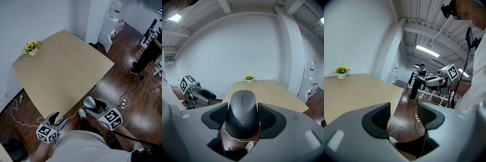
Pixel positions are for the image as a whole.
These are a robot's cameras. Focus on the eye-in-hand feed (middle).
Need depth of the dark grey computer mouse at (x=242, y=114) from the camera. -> Looks like 76 millimetres.
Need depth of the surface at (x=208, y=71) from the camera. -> Looks like 1262 millimetres.
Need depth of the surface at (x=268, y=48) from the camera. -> Looks like 888 millimetres.
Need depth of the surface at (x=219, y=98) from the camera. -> Looks like 1565 millimetres.
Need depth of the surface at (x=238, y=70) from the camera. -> Looks like 1146 millimetres.
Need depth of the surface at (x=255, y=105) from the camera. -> Looks like 92 millimetres.
